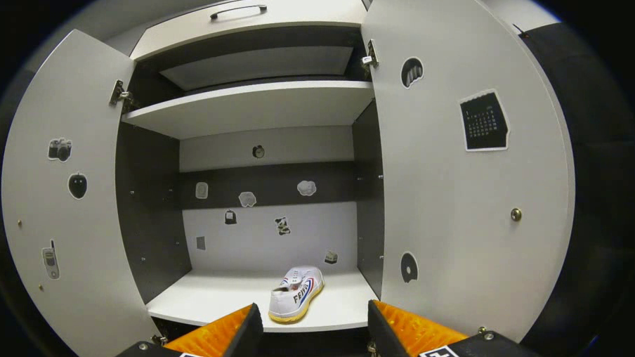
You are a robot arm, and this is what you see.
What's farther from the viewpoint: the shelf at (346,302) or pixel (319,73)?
It's pixel (319,73).
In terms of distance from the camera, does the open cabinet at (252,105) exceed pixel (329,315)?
Yes.
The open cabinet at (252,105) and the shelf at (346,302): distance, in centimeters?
About 49.1 cm apart.
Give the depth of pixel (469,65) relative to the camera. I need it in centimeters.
Looks like 10.9 cm.
